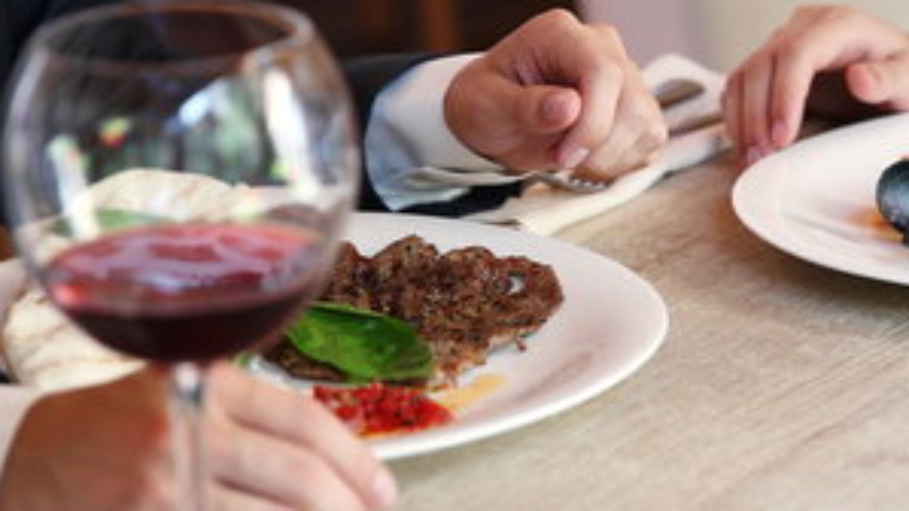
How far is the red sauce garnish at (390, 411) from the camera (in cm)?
104.1
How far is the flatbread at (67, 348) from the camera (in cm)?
104.8
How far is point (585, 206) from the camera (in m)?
1.385
